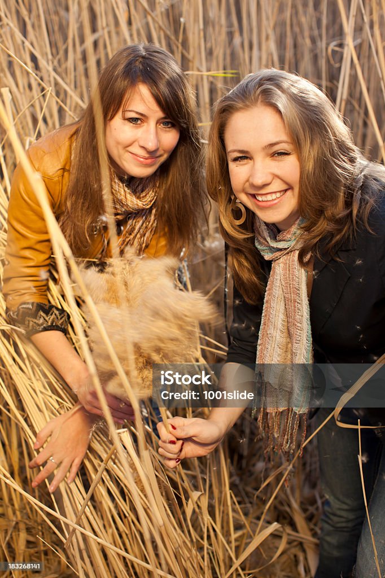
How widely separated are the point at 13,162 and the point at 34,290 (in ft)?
1.78

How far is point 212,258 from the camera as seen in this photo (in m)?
1.70

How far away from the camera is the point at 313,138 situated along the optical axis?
33.4 inches

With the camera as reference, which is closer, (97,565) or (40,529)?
(97,565)

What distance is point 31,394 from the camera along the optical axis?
97 cm

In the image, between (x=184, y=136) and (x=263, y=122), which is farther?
(x=184, y=136)

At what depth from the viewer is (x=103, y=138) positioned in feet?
1.77

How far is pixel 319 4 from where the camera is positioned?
6.88 feet

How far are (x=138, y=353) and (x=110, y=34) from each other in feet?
4.32

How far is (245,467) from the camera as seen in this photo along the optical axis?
162cm

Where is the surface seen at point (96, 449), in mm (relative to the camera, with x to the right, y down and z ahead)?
(-185, 308, 938)

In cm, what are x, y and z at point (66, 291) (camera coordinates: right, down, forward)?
(-12, 0, 47)

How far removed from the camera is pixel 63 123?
1552mm

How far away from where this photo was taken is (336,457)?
114cm

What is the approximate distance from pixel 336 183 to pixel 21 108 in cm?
88

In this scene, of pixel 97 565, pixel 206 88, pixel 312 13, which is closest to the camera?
pixel 97 565

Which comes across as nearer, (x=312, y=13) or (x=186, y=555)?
(x=186, y=555)

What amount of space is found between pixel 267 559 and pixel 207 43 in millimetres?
1612

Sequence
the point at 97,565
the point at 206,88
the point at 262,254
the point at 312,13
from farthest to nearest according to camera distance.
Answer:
the point at 312,13, the point at 206,88, the point at 262,254, the point at 97,565

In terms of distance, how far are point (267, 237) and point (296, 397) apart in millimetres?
333

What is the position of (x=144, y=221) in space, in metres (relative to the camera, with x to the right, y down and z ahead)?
(-0.11, -0.16, 1.13)

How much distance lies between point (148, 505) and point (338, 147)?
72cm

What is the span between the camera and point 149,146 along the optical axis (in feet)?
3.22
